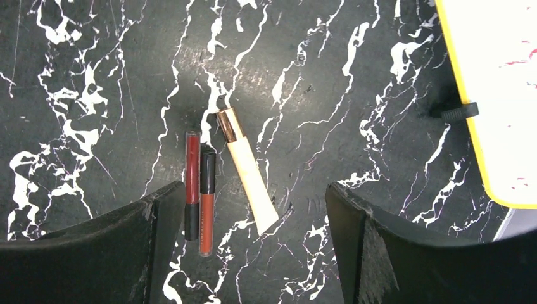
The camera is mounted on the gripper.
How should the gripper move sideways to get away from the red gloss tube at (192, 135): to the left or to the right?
Right.

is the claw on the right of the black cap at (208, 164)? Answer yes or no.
Yes.

